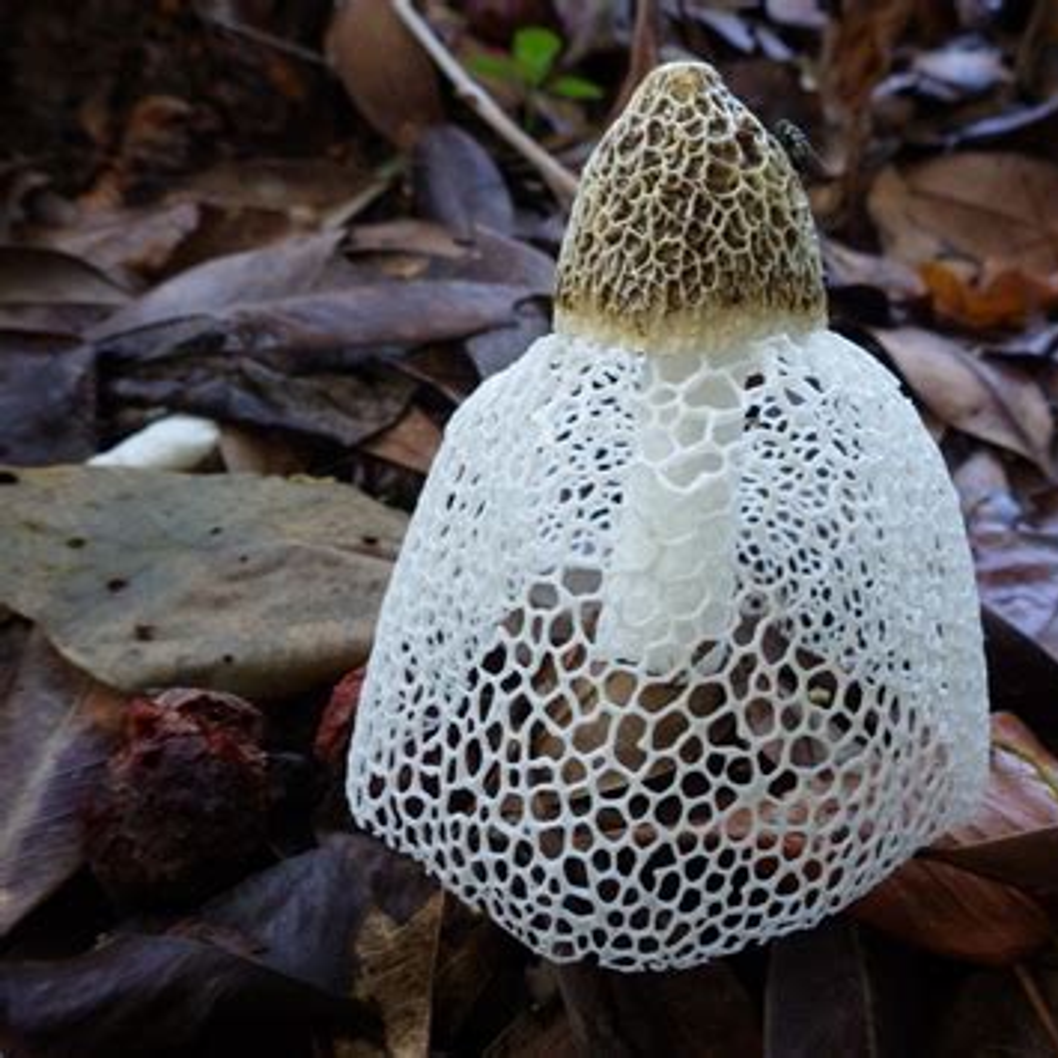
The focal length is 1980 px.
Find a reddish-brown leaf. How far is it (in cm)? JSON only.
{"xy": [973, 391], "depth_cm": 46.1}
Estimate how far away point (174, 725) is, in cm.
31.6
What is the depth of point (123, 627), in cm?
34.4
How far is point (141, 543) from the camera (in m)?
0.364
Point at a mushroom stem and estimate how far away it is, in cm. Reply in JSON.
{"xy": [678, 514], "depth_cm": 30.7}
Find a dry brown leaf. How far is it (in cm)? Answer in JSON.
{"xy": [1014, 219], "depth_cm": 57.7}
